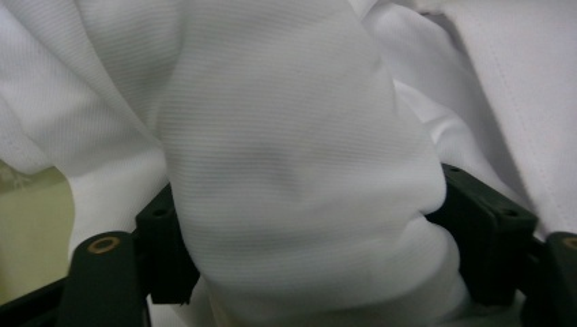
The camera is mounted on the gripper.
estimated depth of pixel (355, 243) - 6.5 centimeters.
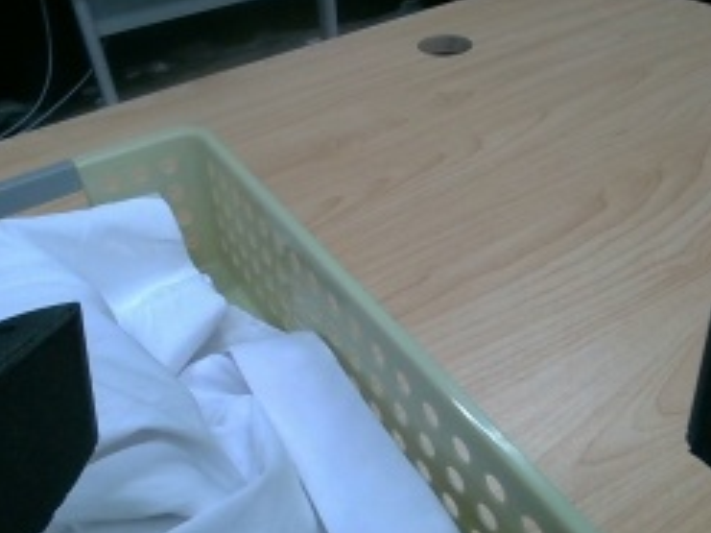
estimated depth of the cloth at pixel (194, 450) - 18.6 centimeters.
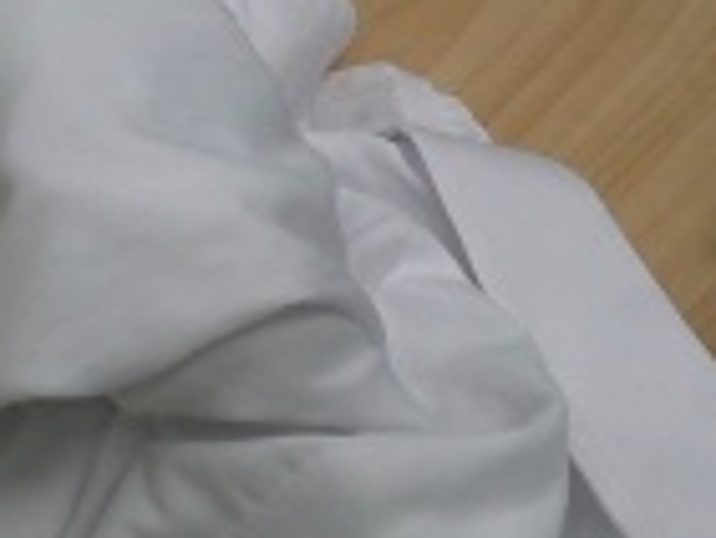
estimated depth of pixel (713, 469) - 18.6 centimeters.
